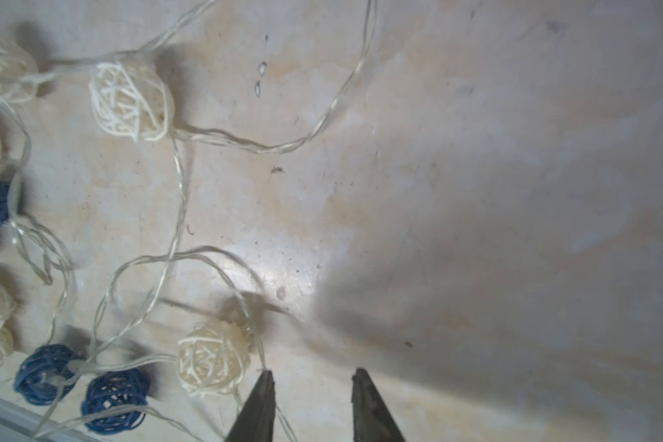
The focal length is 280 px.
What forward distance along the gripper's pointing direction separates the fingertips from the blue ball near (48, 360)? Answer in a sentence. The forward distance from the fingertips along the gripper's axis to the blue ball near (48, 360) is 3.8 cm.
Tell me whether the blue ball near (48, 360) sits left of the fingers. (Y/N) Y.
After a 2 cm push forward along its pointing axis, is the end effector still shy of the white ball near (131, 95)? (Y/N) Y.
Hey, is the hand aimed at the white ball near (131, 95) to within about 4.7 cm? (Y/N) N.
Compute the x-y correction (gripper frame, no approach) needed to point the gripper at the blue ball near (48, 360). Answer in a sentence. The sideways and vertical offset from the gripper's axis to the blue ball near (48, 360) is 14.5 cm left and 4.3 cm down.
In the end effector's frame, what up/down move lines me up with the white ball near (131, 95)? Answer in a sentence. The gripper's vertical error to the white ball near (131, 95), expressed in its own frame, is 8.0 cm up.
